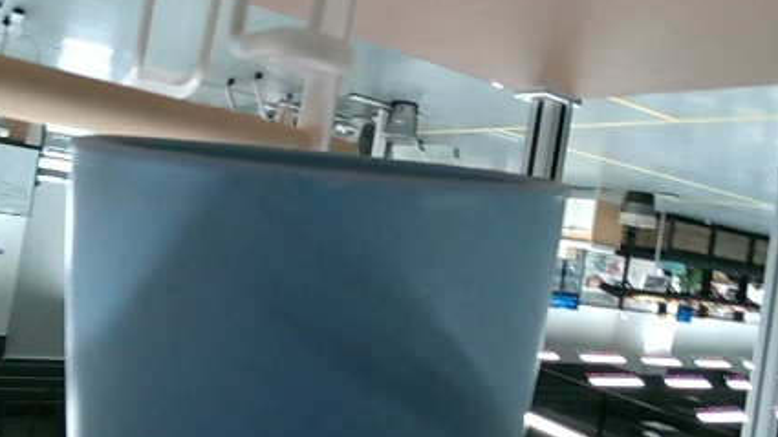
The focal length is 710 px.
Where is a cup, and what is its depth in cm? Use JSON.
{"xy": [306, 377], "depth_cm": 8.8}
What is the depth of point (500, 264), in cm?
9.4
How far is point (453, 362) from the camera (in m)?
0.093
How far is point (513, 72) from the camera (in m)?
0.763
